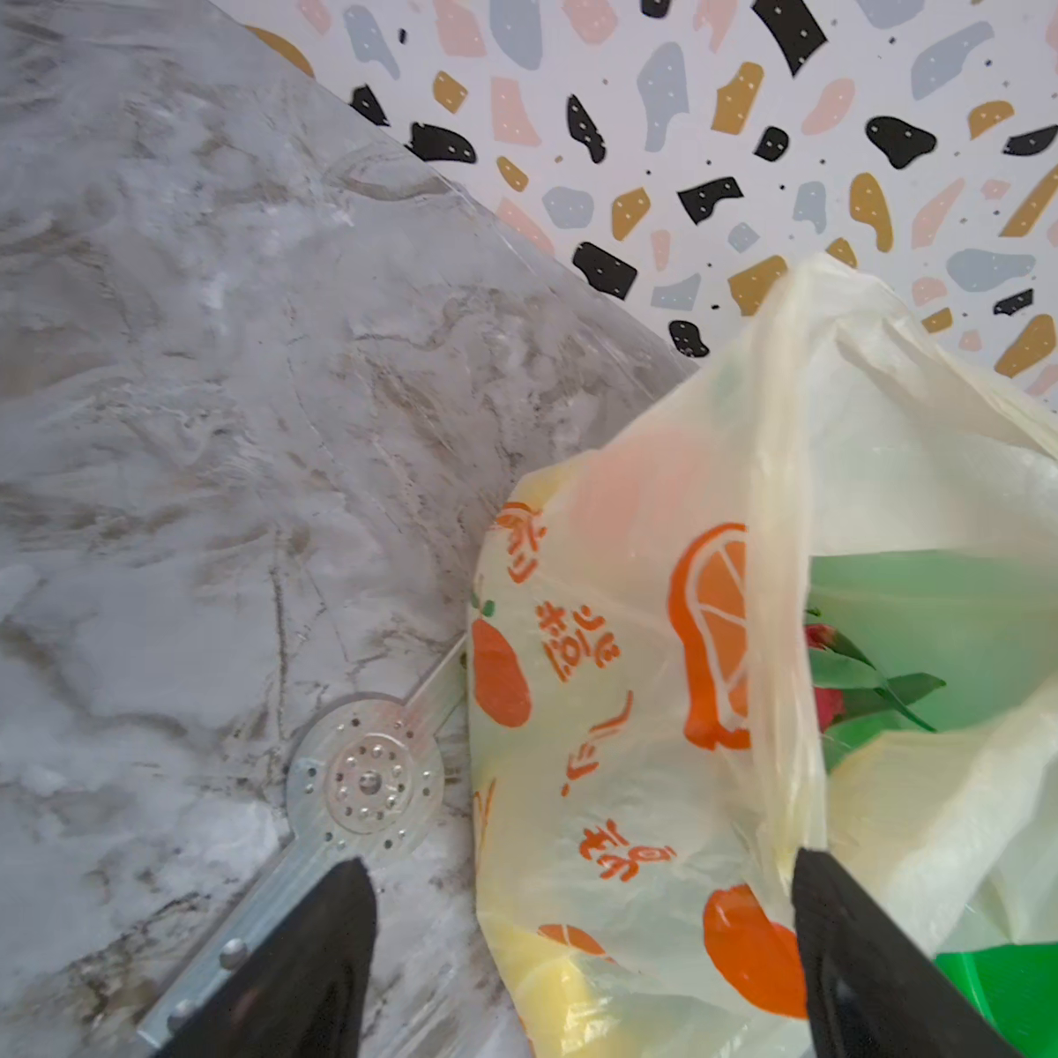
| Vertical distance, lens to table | 0.283 m |
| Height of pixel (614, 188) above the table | 0.057 m |
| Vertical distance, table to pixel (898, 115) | 0.208 m |
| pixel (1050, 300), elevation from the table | 0.211 m |
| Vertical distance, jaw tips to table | 0.195 m |
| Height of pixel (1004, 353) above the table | 0.165 m |
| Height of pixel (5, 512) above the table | 0.000 m |
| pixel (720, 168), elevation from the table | 0.114 m |
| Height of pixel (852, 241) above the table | 0.141 m |
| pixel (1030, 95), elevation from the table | 0.263 m |
